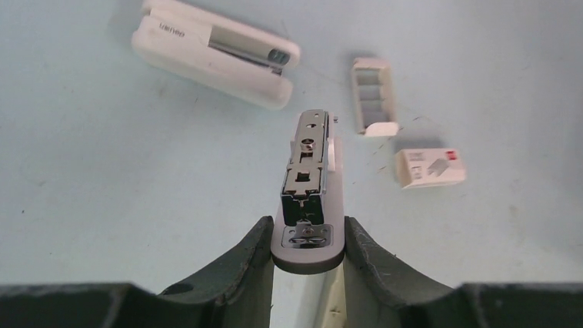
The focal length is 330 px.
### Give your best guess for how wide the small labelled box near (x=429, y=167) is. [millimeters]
31 millimeters

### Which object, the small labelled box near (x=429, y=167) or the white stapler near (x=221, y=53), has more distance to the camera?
the small labelled box

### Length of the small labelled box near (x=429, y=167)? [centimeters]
5.8 centimeters

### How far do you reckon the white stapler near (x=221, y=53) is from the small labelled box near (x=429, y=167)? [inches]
7.0 inches

